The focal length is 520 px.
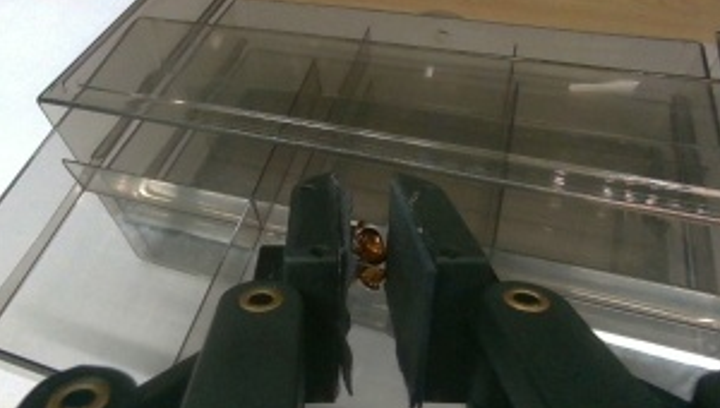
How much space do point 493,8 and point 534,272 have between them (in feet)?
0.46

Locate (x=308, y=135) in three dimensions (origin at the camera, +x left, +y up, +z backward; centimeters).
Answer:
(1.5, 2.0, -15.3)

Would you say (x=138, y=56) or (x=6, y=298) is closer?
(x=6, y=298)

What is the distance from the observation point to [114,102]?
16.5 centimetres

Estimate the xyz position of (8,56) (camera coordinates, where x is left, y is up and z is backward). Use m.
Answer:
(0.262, 0.110, -0.361)

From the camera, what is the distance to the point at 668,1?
0.22 meters

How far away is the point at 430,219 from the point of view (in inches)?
3.46

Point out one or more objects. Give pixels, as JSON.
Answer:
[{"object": "smoked plastic box", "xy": [428, 130]}]

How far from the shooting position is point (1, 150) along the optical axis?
301mm

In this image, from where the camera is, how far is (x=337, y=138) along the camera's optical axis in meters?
0.15

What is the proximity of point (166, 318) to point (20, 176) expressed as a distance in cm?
9.8

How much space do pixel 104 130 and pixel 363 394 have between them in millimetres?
140

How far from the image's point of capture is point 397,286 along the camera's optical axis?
0.09 metres

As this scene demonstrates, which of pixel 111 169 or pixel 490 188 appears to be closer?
pixel 490 188

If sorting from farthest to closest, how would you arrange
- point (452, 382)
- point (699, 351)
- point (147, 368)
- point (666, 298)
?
point (147, 368) → point (699, 351) → point (666, 298) → point (452, 382)

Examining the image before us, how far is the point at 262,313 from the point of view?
0.224ft

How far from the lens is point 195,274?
243mm

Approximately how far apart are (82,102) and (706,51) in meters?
0.24
